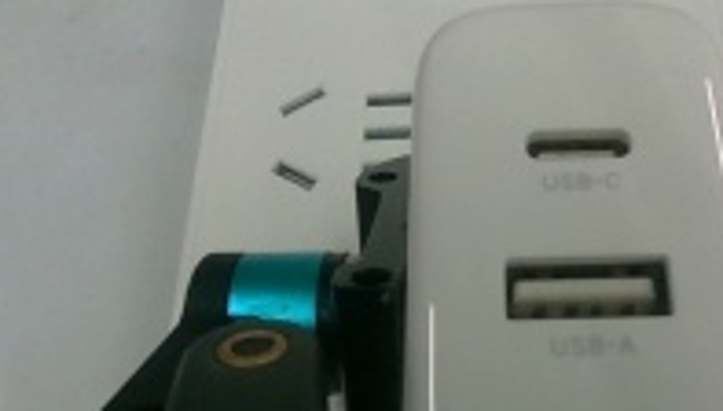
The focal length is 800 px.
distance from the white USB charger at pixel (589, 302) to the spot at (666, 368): 1.0 cm
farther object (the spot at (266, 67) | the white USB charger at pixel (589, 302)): the spot at (266, 67)
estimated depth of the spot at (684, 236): 7.6 cm
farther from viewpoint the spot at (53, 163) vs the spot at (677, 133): the spot at (53, 163)
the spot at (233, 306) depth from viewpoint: 9.1 cm
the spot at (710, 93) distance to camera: 8.4 cm
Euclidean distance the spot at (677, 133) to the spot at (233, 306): 5.2 cm
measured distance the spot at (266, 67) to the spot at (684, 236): 8.4 cm
